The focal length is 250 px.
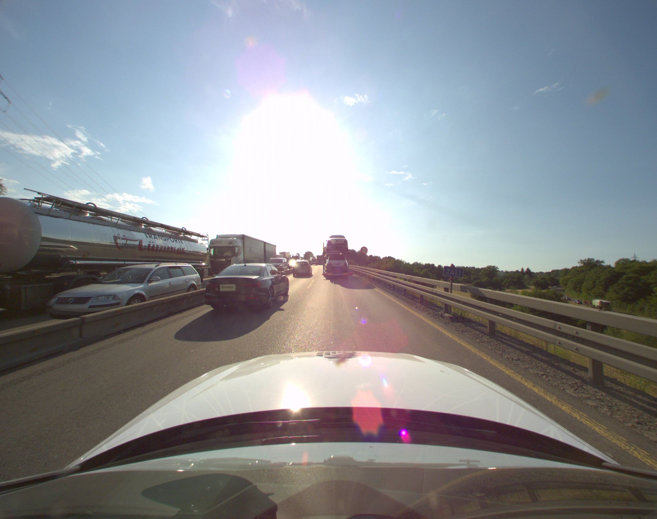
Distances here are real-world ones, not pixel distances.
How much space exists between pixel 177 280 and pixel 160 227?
6.31 meters

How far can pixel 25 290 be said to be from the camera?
6837 mm

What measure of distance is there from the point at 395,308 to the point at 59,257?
11.0m

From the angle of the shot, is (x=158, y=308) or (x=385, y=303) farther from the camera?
(x=385, y=303)

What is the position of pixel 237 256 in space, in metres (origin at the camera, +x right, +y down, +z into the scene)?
(-8.41, -0.11, 21.68)

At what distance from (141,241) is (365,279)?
14.6 m

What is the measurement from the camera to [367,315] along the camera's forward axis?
22.6ft

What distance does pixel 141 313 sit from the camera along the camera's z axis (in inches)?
239

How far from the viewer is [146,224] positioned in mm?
12205

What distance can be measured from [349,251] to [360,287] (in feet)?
22.7

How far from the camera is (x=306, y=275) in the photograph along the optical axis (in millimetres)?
26063

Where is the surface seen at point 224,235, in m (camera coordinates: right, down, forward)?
(-10.28, -2.13, 23.17)

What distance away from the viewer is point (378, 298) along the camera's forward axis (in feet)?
32.6

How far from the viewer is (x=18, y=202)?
23.5 ft

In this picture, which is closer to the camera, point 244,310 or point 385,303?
point 244,310

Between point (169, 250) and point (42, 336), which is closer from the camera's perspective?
point (42, 336)

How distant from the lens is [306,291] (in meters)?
12.1

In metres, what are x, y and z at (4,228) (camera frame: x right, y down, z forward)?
(-9.18, -0.80, 6.86)

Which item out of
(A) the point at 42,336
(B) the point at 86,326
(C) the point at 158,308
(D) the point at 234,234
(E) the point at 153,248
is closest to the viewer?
(A) the point at 42,336

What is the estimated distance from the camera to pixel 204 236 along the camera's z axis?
17.0 meters

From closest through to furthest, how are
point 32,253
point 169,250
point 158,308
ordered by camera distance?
point 158,308
point 32,253
point 169,250

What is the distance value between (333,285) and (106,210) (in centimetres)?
1097

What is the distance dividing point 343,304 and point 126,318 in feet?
19.1
